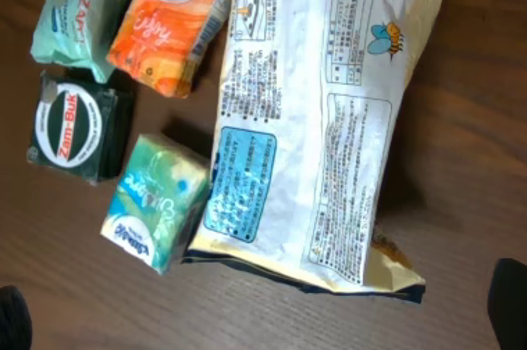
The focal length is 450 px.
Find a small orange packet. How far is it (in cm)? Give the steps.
Location: (175, 15)
Edge pixels: (130, 6), (206, 44)
Apparent span = √((206 - 130)² + (44 - 6)²) = 85 px
Physical span ≈ 5.2 cm
Distance from the camera = focal length · physical span / apparent span = 450 · 5.2 / 85 = 27.5 cm
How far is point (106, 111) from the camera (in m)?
0.289
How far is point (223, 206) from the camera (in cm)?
24.8
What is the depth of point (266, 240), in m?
0.235
